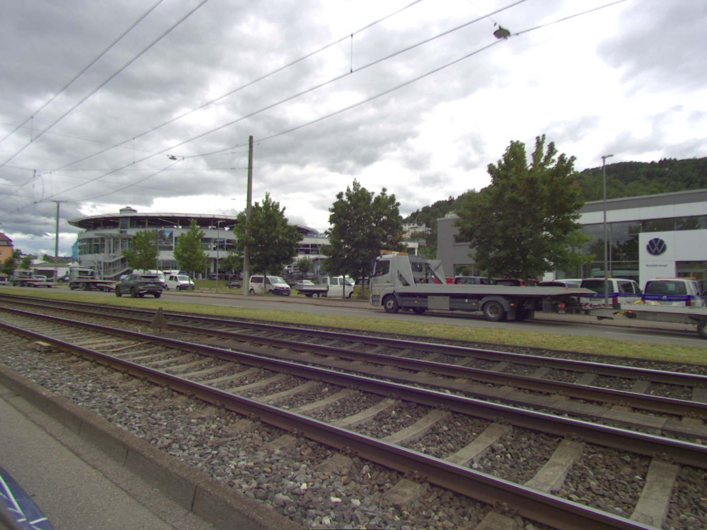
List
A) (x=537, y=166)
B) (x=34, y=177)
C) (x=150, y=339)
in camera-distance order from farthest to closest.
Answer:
1. (x=34, y=177)
2. (x=537, y=166)
3. (x=150, y=339)

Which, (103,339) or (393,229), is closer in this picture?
(103,339)

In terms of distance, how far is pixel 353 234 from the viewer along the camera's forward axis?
2800 centimetres

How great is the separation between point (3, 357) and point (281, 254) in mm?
28369

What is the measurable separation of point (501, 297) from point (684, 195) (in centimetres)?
1970

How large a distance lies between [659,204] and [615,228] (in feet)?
14.0

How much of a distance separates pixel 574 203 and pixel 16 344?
20.8 meters

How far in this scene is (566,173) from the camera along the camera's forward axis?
63.9 ft

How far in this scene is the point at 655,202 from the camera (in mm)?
28265

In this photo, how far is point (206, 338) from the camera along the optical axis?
35.7 feet

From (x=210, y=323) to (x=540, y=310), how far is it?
11276 mm

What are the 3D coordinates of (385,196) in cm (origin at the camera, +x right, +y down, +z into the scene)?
(215, -440, 2930)

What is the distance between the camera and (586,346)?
8.65 meters

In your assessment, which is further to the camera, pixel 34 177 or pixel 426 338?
pixel 34 177

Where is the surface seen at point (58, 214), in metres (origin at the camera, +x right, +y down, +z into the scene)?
(-48.82, -8.05, 72.77)

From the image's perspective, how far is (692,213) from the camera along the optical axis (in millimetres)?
26547

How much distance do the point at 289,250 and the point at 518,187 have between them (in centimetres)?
2171

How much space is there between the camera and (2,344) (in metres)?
9.81

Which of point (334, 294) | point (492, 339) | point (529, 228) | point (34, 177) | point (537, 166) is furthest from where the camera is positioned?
point (334, 294)

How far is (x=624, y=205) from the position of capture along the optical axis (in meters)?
29.5

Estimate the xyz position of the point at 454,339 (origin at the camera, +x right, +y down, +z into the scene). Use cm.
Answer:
(216, 155, 942)

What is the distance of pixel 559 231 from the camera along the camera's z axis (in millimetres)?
19656

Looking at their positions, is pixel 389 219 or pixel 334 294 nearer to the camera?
pixel 389 219
